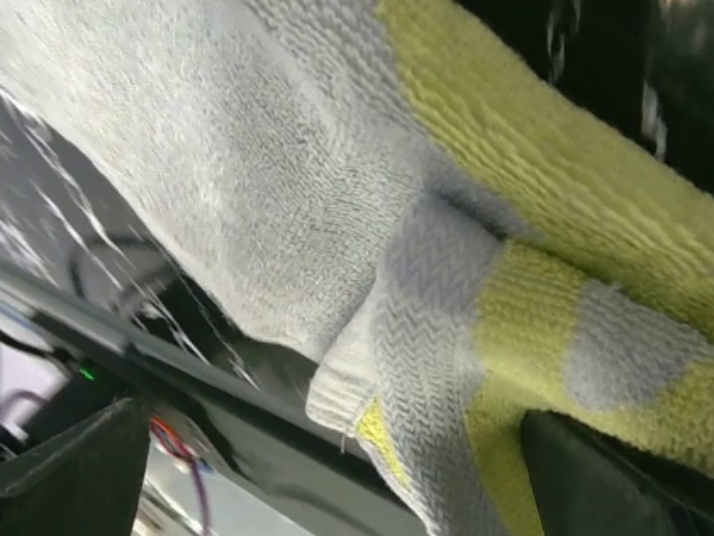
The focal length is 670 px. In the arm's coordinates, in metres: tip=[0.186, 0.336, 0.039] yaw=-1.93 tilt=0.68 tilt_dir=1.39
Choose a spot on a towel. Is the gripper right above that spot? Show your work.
Towel: at (401, 214)
Spot straight below the gripper: (362, 379)
Error right in the picture ~ 0.001 m
Error up in the picture ~ 0.048 m
Picture right, in the arm's axes = (cos(yaw), sin(yaw)) = (cos(-1.93), sin(-1.93)) = (-0.352, -0.936)
Picture up, in the arm's axes = (-sin(yaw), cos(yaw)) = (0.936, -0.352)
Move = error right * picture right + error up * picture up = 0.001 * (-0.352, -0.936) + 0.048 * (0.936, -0.352) = (0.045, -0.018) m
New position = tip + move = (0.186, 0.336) + (0.045, -0.018) = (0.231, 0.318) m
Length of the move = sqrt(0.045**2 + (-0.018)**2) = 0.048 m
Lined up (within 0.02 m)? 0.048 >= 0.02, so no
